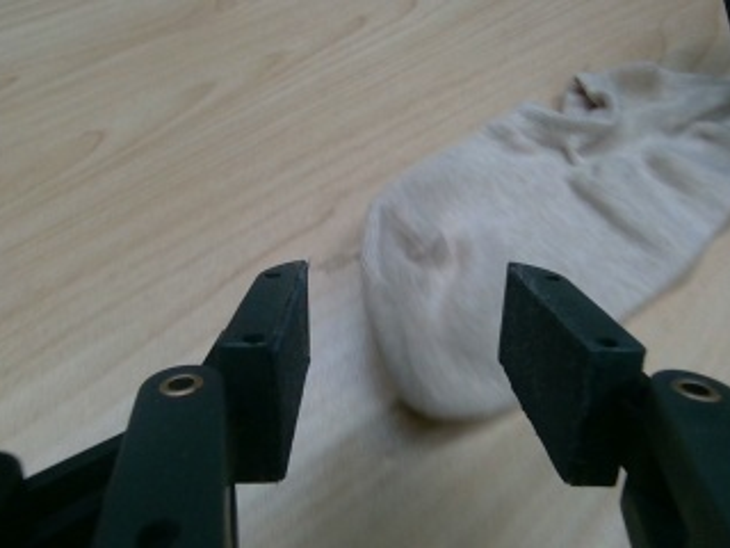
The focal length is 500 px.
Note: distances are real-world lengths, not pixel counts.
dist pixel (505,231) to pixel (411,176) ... 1.5 inches
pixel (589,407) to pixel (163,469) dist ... 2.3 inches
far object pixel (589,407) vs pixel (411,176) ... pixel (411,176)
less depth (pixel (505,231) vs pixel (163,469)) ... pixel (163,469)
